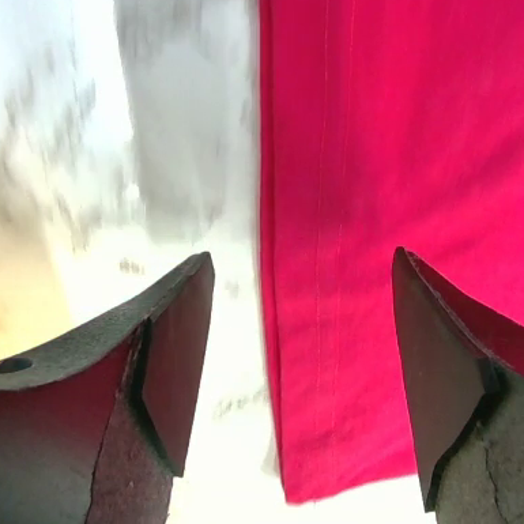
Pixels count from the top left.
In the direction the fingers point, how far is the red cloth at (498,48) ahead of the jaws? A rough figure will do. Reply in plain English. Measured along the approach axis, the fingertips are short of the red cloth at (498,48) by 0.04 meters.
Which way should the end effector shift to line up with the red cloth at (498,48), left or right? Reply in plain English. To reach the red cloth at (498,48), the hand has to go right.
